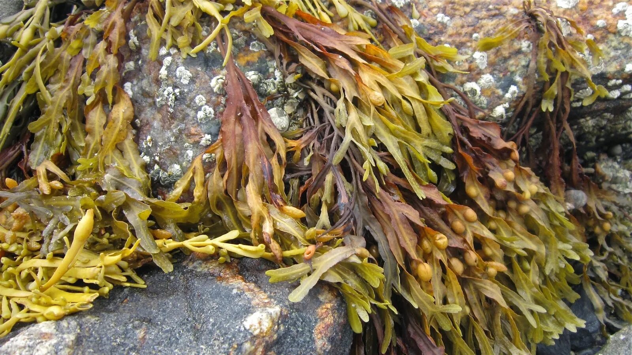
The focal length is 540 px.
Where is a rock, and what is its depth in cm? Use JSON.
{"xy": [590, 329], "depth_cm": 47.6}
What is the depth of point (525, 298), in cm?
42.1
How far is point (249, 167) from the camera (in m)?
0.390
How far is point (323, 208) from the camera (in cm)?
38.7
